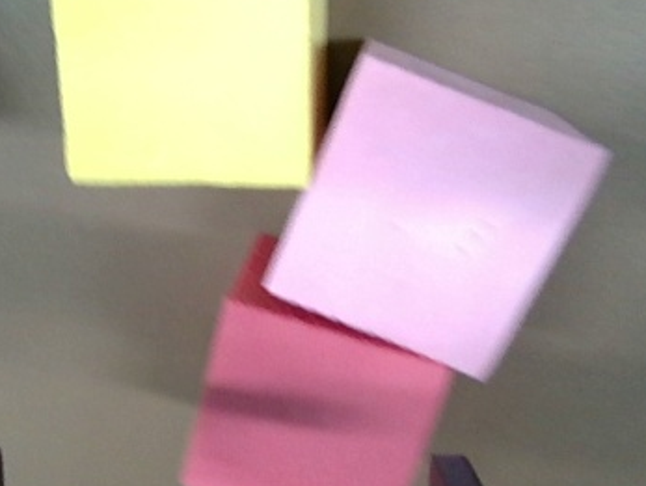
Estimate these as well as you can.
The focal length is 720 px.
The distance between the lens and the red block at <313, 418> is 192mm.
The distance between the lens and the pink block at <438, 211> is 172mm.
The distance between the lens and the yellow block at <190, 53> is 161mm.
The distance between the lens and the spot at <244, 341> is 186mm.
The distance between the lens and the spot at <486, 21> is 214mm.
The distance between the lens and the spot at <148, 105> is 166mm.
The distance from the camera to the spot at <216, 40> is 160mm.
